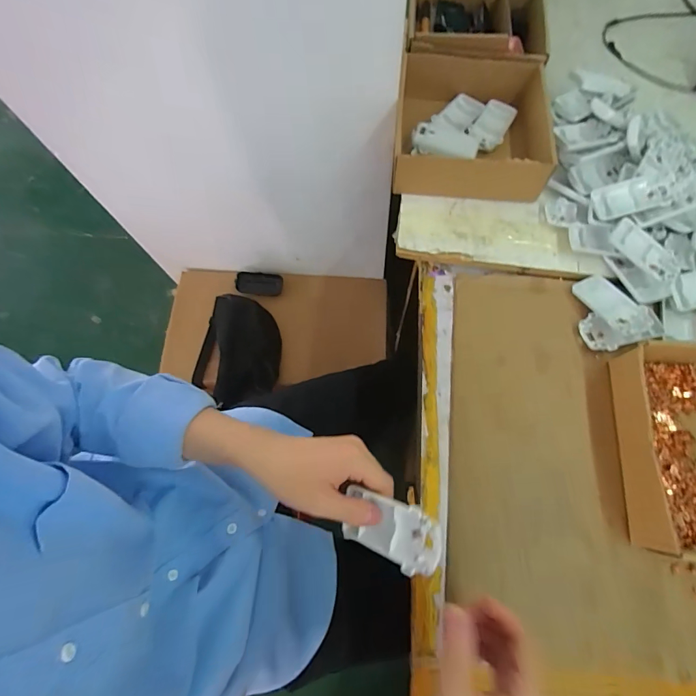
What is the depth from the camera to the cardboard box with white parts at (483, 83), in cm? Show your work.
Opposite edges: (396, 127), (552, 127)
Physical size parallel to the image plane ≈ 22.3 cm
Apparent size = 552 - 396 = 156 px
Focal length ≈ 390 px
Depth = focal length × physical size / apparent size = 390 × 22.3 / 156 = 55.8 cm
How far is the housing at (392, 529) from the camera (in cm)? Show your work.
Opposite edges: (346, 493), (442, 552)
Physical size parallel to the image plane ≈ 9.7 cm
Apparent size = √((442 - 346)² + (552 - 493)²) = 113 px
Depth = focal length × physical size / apparent size = 390 × 9.7 / 113 = 33.5 cm
